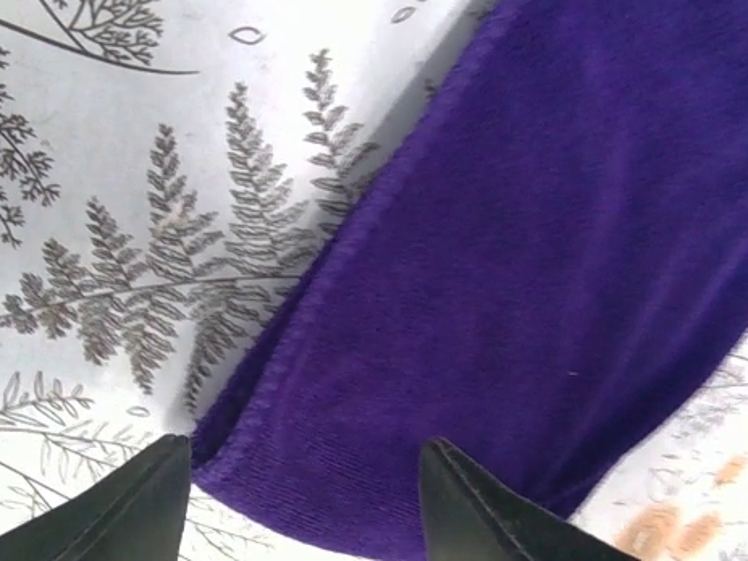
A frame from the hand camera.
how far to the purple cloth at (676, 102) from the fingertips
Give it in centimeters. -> It's 14.2 cm.
